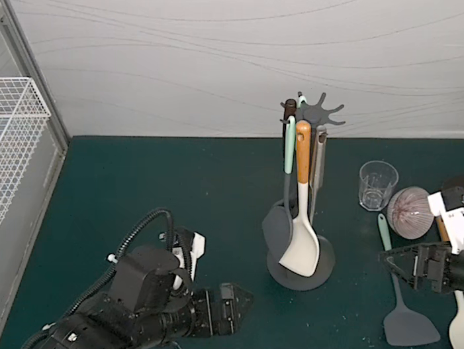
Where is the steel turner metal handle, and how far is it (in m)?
(319, 141), 0.706 m
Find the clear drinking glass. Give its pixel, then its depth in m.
(378, 177), 1.104 m
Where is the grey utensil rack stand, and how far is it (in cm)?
(316, 114), 71.5 cm
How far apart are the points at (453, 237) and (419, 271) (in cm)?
6.8
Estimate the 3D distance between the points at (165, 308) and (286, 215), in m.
0.34
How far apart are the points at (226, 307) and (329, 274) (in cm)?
39.0
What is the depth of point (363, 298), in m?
0.97
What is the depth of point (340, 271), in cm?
99.2
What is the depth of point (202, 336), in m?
0.63
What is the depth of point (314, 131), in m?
0.69
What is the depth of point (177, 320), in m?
0.61
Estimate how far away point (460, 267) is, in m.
0.65
